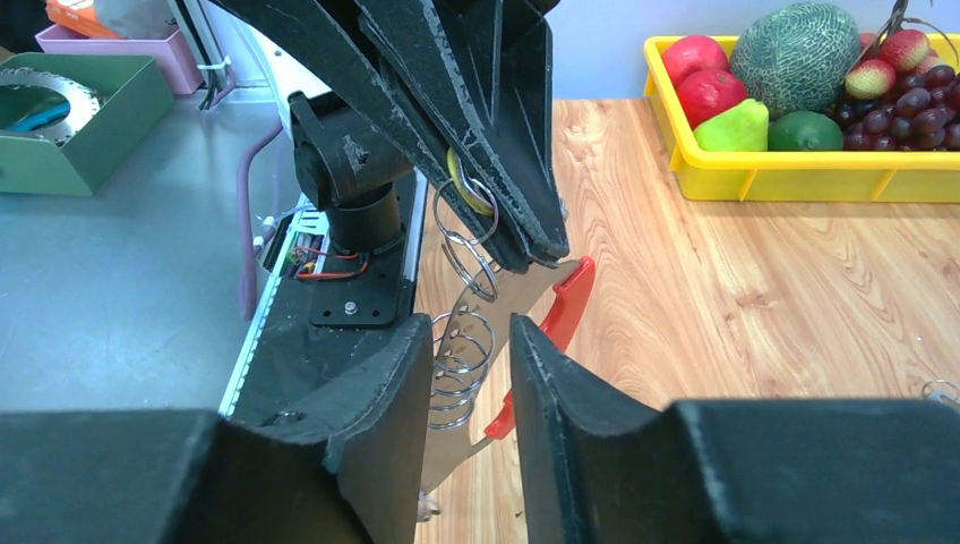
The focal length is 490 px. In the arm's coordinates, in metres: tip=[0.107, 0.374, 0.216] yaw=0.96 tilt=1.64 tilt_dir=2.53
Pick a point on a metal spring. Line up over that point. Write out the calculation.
Metal spring: at (461, 373)
Where the gripper would land: (457, 344)
Error right in the image: about 0.001 m
Error up in the image: about -0.002 m
Image right, in the arm's axes = (cos(yaw), sin(yaw)) = (cos(0.96), sin(0.96)) = (0.574, 0.819)
Image up, in the arm's axes = (-sin(yaw), cos(yaw)) = (-0.819, 0.574)
Move = error right * image right + error up * image up = 0.001 * (0.574, 0.819) + (-0.002) * (-0.819, 0.574) = (0.002, 0.000) m
Target = tip + move = (0.107, 0.374) + (0.002, 0.000) = (0.109, 0.374) m
Distance to move = sqrt(0.002^2 + 0.000^2) = 0.002 m
Lined up before the move (within 0.02 m)? 0.002 < 0.02, so yes
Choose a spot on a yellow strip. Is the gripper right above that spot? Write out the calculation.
Yellow strip: at (474, 203)
Where the gripper would land: (457, 344)
Error right in the image: about 0.007 m
Error up in the image: about 0.011 m
Image right, in the arm's axes = (cos(yaw), sin(yaw)) = (cos(0.96), sin(0.96)) = (0.574, 0.819)
Image up, in the arm's axes = (-sin(yaw), cos(yaw)) = (-0.819, 0.574)
Move = error right * image right + error up * image up = 0.007 * (0.574, 0.819) + 0.011 * (-0.819, 0.574) = (-0.005, 0.012) m
Target = tip + move = (0.107, 0.374) + (-0.005, 0.012) = (0.102, 0.386) m
Distance to move = sqrt((-0.005)^2 + 0.012^2) = 0.013 m
Lined up (within 0.02 m)? 0.013 < 0.02, so yes
